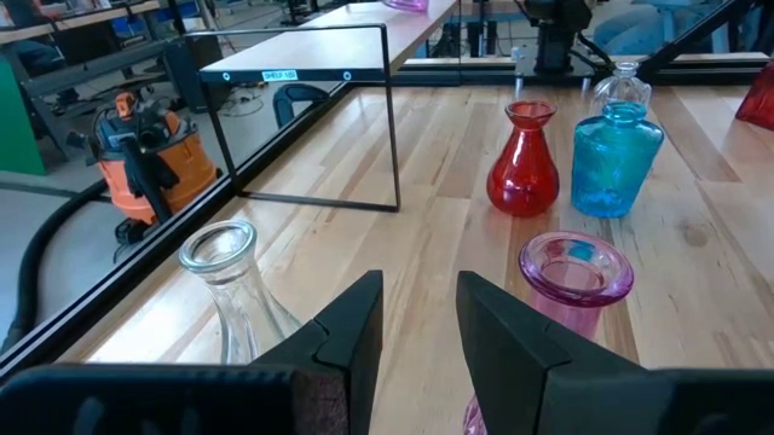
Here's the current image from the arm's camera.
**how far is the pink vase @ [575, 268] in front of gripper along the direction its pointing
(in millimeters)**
20

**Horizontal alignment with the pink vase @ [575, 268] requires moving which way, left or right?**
right

